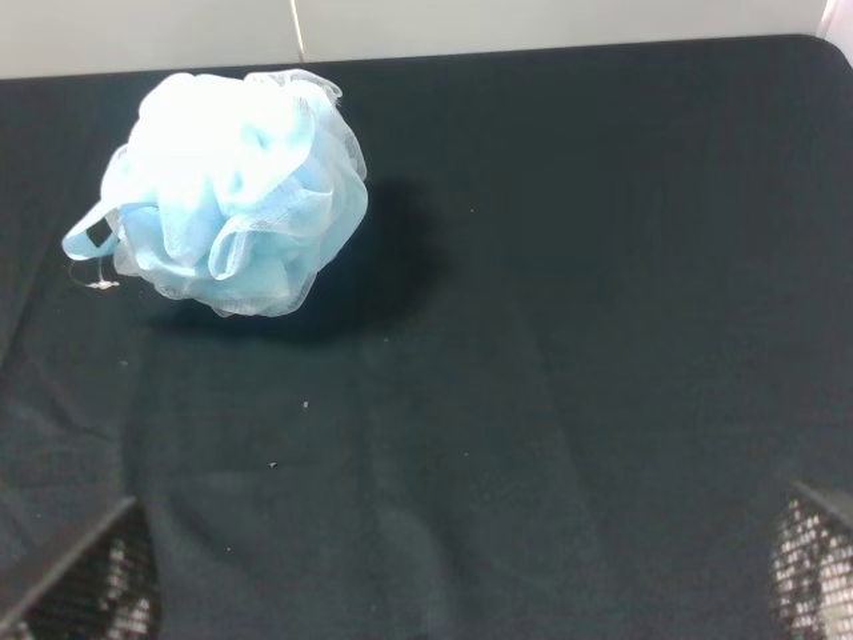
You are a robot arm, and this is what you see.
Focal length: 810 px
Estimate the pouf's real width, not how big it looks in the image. 12.7 cm.
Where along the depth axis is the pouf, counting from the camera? 41.0 cm.
